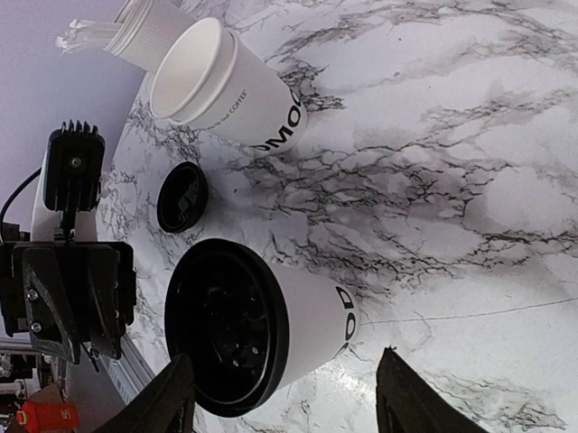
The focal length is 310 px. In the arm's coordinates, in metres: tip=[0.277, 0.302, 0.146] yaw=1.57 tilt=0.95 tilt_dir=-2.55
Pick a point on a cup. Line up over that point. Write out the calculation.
Cup: at (213, 87)
Spot straight below the gripper: (402, 330)
Error right in the picture: about -0.073 m
Error up in the picture: about 0.161 m
Picture right, in the arm's axes = (cos(yaw), sin(yaw)) = (cos(1.57), sin(1.57)) = (0.001, 1.000)
Picture up, in the arm's axes = (-sin(yaw), cos(yaw)) = (-1.000, 0.001)
Move = error right * picture right + error up * picture up = -0.073 * (0.001, 1.000) + 0.161 * (-1.000, 0.001) = (-0.161, -0.073) m
Target = tip + move = (0.277, 0.302) + (-0.161, -0.073) = (0.116, 0.229) m
Distance to move = sqrt((-0.161)^2 + (-0.073)^2) = 0.177 m
Lined up already (within 0.02 m)? 0.177 >= 0.02, so no
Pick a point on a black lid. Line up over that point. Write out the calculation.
Black lid: at (183, 198)
Spot straight below the gripper: (402, 330)
Error right in the picture: about -0.255 m
Error up in the picture: about 0.152 m
Picture right, in the arm's axes = (cos(yaw), sin(yaw)) = (cos(1.57), sin(1.57)) = (0.001, 1.000)
Picture up, in the arm's axes = (-sin(yaw), cos(yaw)) = (-1.000, 0.001)
Move = error right * picture right + error up * picture up = -0.255 * (0.001, 1.000) + 0.152 * (-1.000, 0.001) = (-0.152, -0.255) m
Target = tip + move = (0.277, 0.302) + (-0.152, -0.255) = (0.125, 0.047) m
Distance to move = sqrt((-0.152)^2 + (-0.255)^2) = 0.297 m
Lined up already (within 0.02 m)? 0.297 >= 0.02, so no
